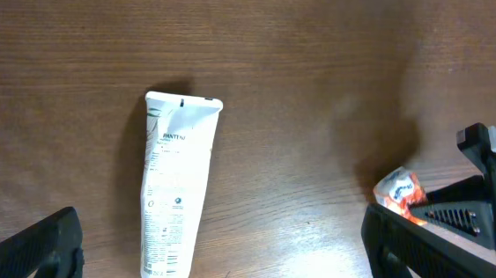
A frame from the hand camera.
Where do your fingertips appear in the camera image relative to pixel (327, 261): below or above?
above
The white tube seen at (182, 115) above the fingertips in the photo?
yes
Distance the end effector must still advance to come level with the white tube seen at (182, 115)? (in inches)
~6.8 in
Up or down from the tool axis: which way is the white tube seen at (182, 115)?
down
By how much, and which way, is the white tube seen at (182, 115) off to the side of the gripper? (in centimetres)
3.7 cm left
